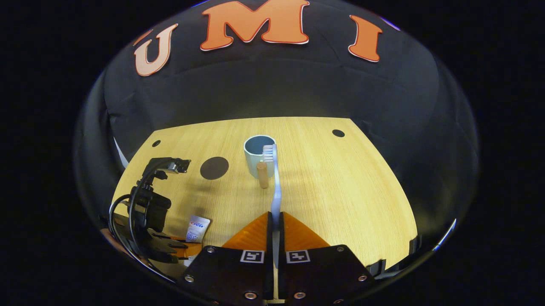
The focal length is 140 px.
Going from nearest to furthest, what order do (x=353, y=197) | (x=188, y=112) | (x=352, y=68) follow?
(x=353, y=197)
(x=352, y=68)
(x=188, y=112)

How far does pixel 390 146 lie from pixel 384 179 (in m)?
0.44

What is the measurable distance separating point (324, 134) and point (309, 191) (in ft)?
0.96

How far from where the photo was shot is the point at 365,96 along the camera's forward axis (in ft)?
1.50

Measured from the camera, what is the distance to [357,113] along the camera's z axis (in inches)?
21.48

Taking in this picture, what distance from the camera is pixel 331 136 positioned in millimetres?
508

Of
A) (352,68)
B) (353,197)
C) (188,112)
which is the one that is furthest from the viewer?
(188,112)

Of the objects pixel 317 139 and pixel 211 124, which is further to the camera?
pixel 211 124

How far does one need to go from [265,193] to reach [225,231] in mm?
151

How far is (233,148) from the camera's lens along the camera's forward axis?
46.7 cm

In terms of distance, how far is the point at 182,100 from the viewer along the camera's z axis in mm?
474

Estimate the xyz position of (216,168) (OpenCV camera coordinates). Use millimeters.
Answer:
(-178, 42, 399)

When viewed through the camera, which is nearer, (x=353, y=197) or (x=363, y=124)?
(x=353, y=197)

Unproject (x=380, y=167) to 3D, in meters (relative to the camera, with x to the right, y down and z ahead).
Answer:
(0.385, 0.041, 0.384)

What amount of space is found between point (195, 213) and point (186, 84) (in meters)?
0.54

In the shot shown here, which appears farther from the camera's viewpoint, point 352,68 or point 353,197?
point 352,68

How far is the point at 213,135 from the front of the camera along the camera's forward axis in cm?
53.1

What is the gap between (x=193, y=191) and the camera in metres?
0.34

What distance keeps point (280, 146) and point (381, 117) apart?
1.887 ft

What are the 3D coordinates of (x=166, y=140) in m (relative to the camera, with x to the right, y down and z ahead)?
(-0.533, -0.094, 0.526)

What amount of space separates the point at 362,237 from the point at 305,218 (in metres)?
0.16

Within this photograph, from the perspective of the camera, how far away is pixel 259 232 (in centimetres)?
9.9

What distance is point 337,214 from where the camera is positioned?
28.3 cm
